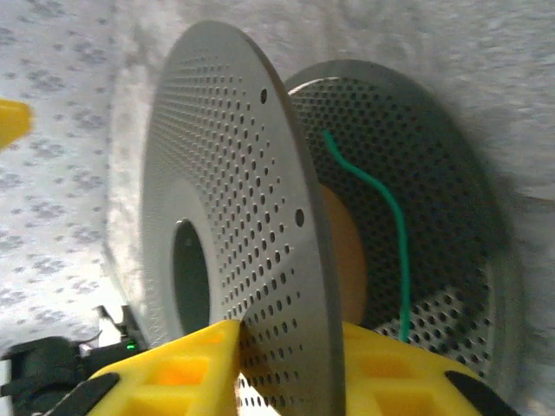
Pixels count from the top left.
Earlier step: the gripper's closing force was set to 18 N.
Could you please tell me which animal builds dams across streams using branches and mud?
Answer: The beaver
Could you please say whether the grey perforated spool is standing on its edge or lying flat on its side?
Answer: It appears to be standing on its edge.
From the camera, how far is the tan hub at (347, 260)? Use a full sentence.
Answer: Along the camera's viewing axis, the tan hub at (347, 260) is 14.8 centimeters out.
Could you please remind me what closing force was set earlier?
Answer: 18 N
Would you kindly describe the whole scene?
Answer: A grey spool with many small holes in its discs fills the middle of the view, with a green strand between the discs and a tan core partly visible. Yellow gripper fingers reach in from the bottom edge. Behind the spool are a mottled grey surface and a pale patterned surface, with a dark device at the lower left.
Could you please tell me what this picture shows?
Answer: It shows a grey spool with perforated sides and a green strand on it, seen up close beside a gripper's yellow fingers.
